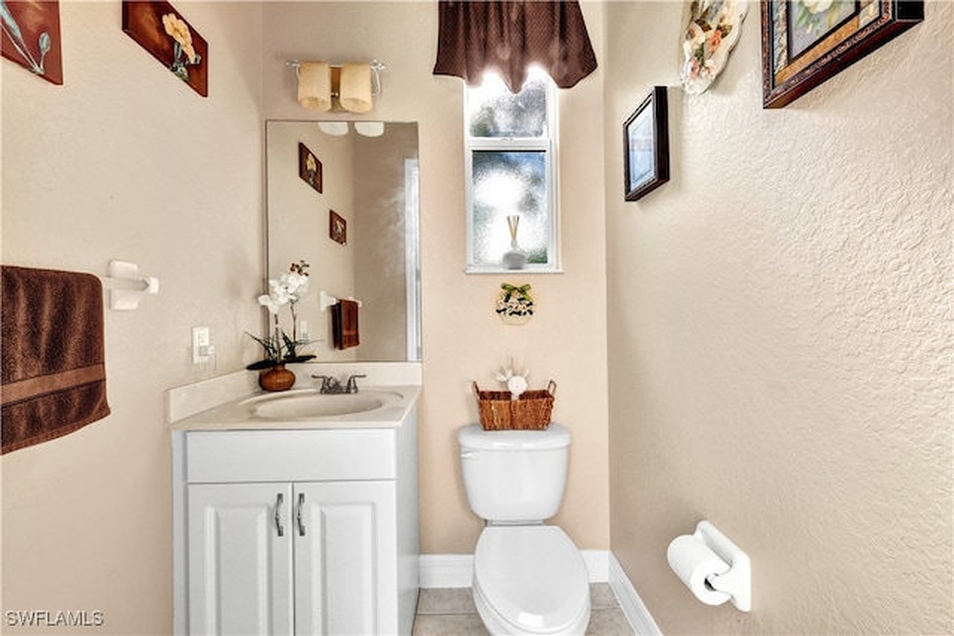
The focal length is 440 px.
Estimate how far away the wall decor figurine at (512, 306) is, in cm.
194.4
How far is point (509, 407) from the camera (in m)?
1.80
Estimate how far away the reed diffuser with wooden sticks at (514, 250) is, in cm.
191.6
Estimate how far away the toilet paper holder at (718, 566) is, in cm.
96.5
